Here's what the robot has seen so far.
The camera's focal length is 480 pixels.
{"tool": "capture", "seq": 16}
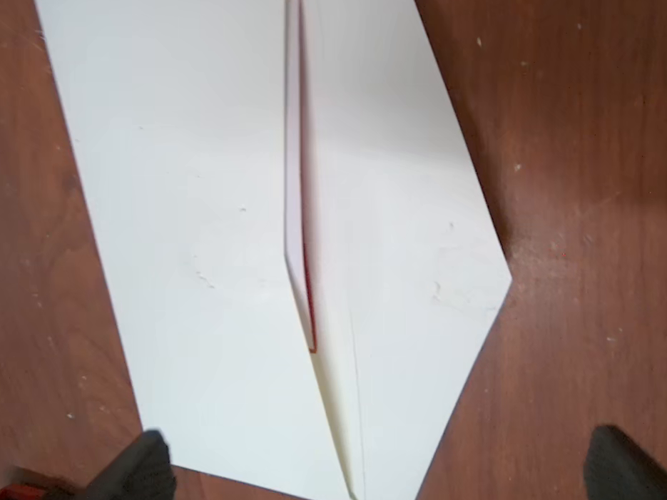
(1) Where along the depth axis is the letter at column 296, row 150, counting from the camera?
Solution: 160 millimeters
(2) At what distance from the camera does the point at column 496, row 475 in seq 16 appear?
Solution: 188 millimeters
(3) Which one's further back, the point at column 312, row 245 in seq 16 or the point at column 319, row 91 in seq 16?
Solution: The point at column 312, row 245 in seq 16
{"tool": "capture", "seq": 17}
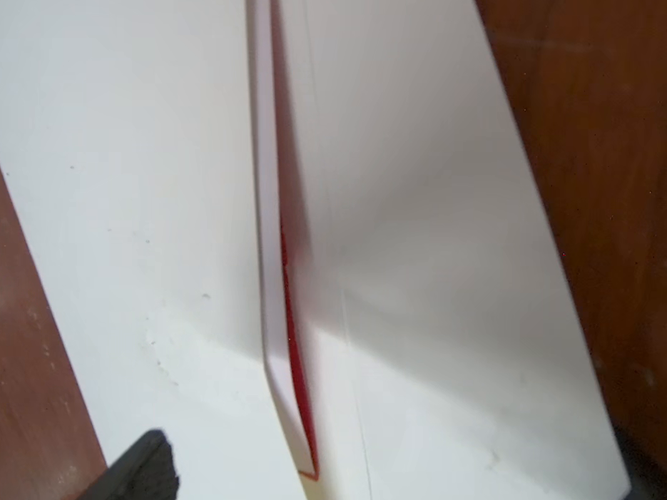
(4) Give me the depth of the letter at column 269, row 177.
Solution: 103 millimeters
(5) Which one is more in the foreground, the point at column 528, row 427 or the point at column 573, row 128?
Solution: The point at column 573, row 128
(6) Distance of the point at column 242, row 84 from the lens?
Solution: 96 millimeters
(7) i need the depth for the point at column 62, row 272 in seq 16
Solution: 229 millimeters
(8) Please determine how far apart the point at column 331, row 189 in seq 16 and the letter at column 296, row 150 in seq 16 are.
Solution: 17 millimeters
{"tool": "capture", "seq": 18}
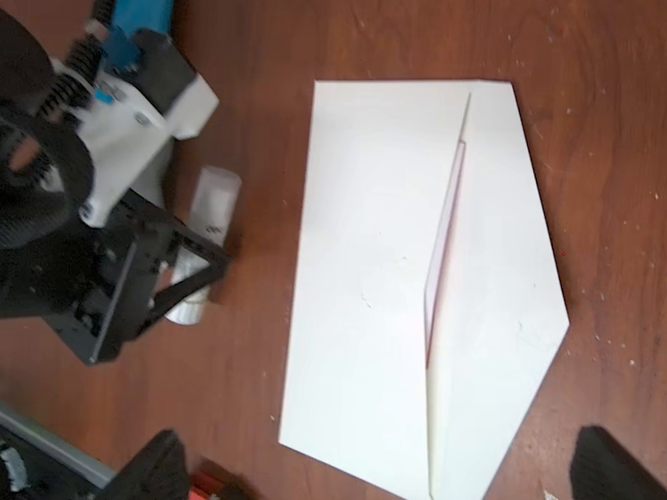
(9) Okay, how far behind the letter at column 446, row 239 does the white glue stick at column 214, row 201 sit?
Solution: 67 millimeters
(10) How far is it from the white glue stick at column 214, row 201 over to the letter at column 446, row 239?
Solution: 159 millimeters
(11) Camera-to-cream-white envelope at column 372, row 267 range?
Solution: 292 millimeters
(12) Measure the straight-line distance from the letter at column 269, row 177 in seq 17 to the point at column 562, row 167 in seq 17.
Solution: 58 millimeters
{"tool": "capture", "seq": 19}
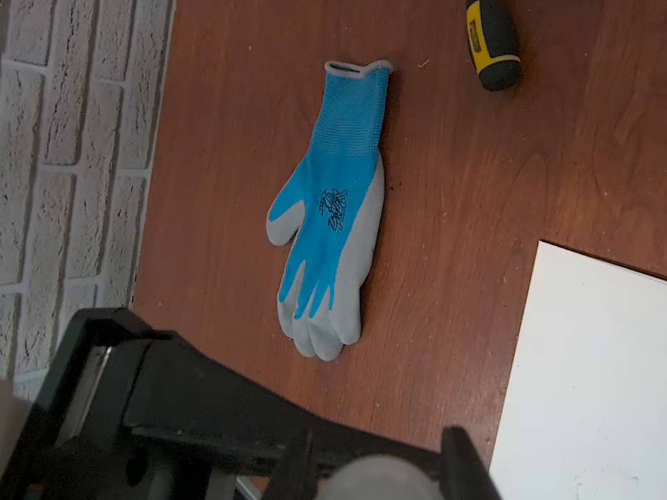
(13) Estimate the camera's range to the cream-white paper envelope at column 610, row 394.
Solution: 260 millimeters
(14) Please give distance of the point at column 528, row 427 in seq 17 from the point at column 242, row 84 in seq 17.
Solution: 88 millimeters
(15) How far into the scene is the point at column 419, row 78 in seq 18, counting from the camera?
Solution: 269 millimeters
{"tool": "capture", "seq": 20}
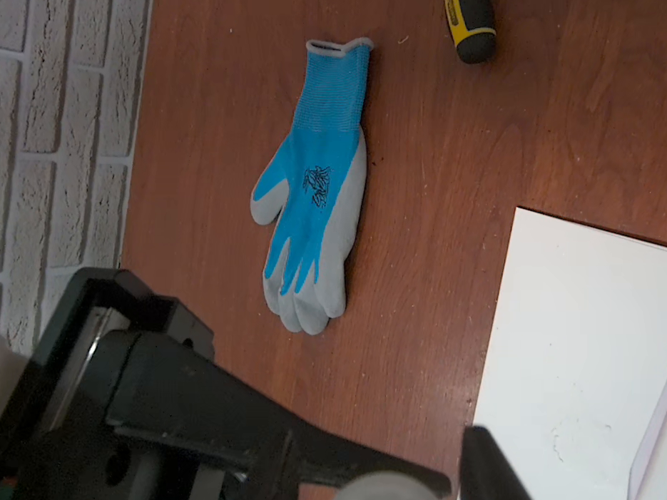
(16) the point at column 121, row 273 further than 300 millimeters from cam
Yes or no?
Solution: No
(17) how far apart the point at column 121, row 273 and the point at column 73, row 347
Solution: 20 millimeters
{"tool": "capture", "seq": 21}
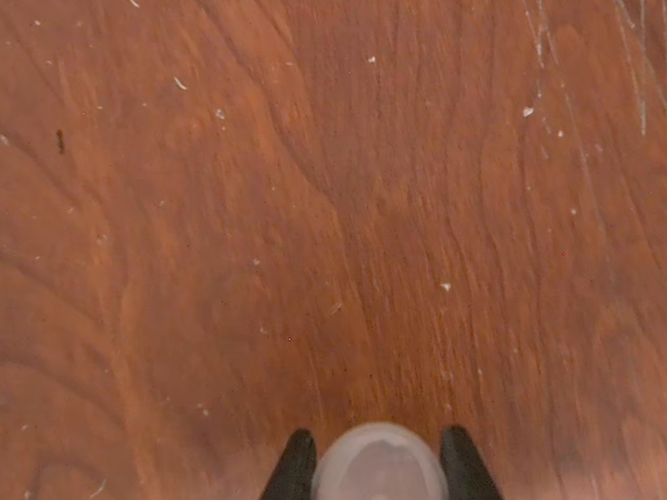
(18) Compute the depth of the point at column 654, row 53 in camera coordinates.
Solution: 114 millimeters
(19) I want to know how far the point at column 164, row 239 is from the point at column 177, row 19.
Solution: 57 millimeters
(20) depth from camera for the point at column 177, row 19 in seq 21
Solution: 132 millimeters
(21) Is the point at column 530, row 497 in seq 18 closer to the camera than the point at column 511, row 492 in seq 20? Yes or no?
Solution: No
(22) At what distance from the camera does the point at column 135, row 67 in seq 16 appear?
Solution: 170 millimeters
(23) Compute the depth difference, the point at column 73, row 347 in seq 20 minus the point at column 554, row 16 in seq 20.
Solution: -133 millimeters
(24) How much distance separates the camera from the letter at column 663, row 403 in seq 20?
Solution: 248 millimeters
